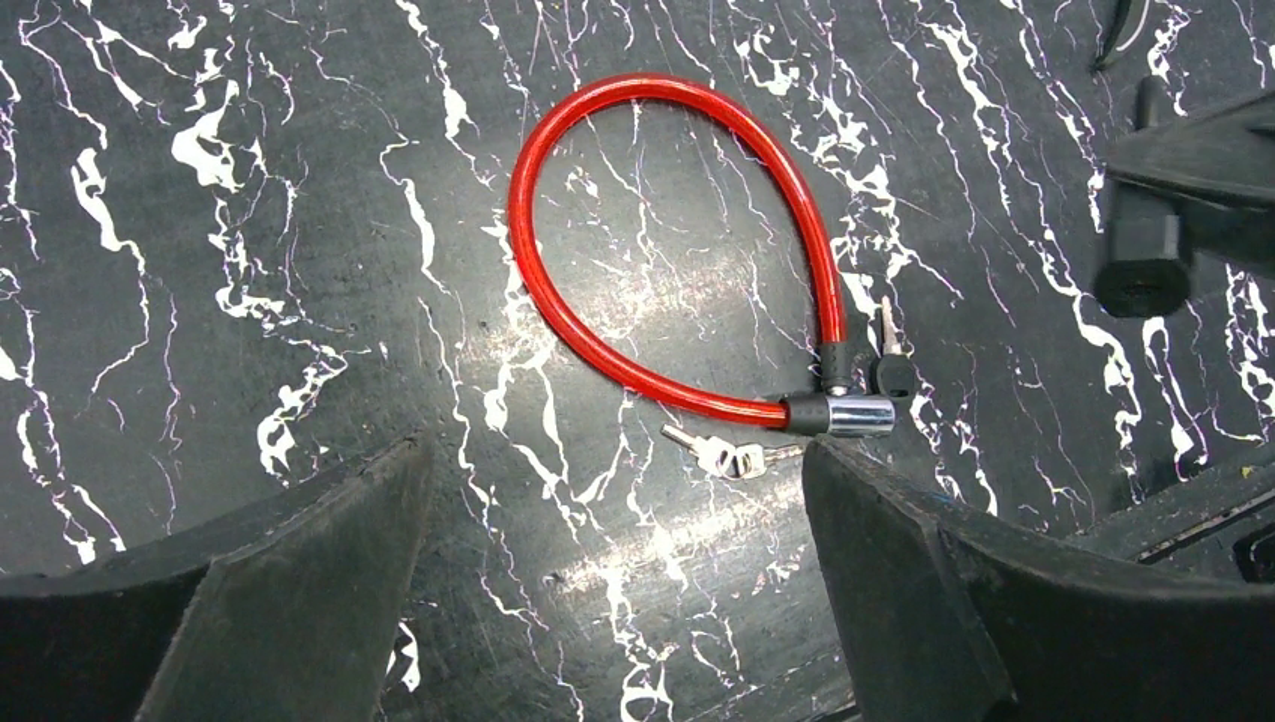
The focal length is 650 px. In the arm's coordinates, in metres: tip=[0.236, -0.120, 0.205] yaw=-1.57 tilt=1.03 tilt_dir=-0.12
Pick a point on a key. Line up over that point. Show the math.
Key: at (710, 450)
Spot straight below the gripper: (548, 453)
Gap right in the picture ≈ 0.086 m
Gap up in the picture ≈ 0.003 m
Picture right, in the arm's axes = (cos(yaw), sin(yaw)) = (cos(-1.57), sin(-1.57)) = (0.001, -1.000)
Picture up, in the arm's axes = (-sin(yaw), cos(yaw)) = (1.000, 0.001)
Move = gap right · picture right + gap up · picture up = 0.086 · (0.001, -1.000) + 0.003 · (1.000, 0.001) = (0.003, -0.086) m
Goal = tip + move = (0.236, -0.120) + (0.003, -0.086) = (0.239, -0.206) m
Length of the move = √(0.003² + (-0.086)²) = 0.086 m
Lined up before moving (within 0.02 m)? 0.086 ≥ 0.02, so no
